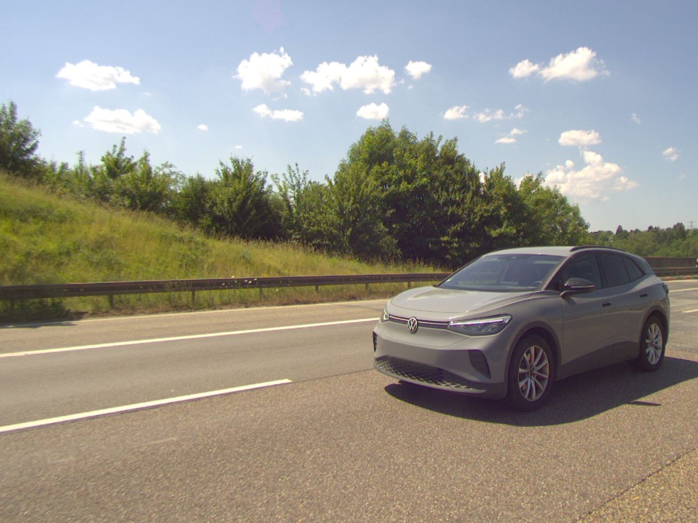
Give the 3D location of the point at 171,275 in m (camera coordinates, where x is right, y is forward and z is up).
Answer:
(-5.59, 16.92, -0.43)

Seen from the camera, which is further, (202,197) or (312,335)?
(202,197)

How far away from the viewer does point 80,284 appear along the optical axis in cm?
1291

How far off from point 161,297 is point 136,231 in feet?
18.8

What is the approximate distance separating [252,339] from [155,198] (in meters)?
19.7

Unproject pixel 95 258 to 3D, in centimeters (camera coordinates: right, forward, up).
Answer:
(-779, 1671, 10)

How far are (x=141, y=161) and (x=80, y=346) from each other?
18.6m

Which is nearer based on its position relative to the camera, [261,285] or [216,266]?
[261,285]

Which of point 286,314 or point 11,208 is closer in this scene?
point 286,314

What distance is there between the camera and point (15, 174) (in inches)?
984

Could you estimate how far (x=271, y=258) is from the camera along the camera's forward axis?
2026 cm

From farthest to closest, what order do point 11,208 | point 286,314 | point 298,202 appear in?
point 298,202
point 11,208
point 286,314

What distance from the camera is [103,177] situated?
26.7 m

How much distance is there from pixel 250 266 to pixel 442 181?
14703mm

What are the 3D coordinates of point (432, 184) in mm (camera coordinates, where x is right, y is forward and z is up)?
(4978, 30417, 4365)

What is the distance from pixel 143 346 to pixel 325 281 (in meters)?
8.78

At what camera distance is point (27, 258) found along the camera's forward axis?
51.3ft

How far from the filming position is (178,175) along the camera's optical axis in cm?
3009

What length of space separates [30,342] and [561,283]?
8.41m

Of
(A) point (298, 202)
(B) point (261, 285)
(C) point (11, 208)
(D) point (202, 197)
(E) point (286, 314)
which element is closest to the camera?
(E) point (286, 314)

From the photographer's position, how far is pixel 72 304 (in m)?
13.6

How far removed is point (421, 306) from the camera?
562cm

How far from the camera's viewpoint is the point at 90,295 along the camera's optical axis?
14.5 metres
